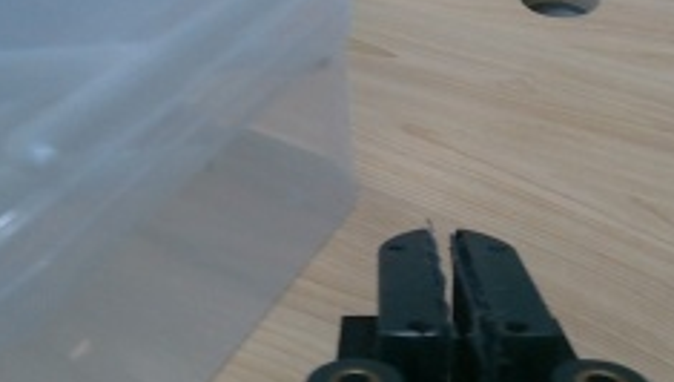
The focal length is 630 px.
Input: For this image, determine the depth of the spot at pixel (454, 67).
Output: 35.3 cm
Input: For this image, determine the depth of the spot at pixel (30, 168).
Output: 14.8 cm
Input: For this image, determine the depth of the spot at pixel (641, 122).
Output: 30.5 cm
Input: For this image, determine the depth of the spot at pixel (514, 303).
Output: 8.2 cm
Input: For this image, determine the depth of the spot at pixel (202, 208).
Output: 19.5 cm
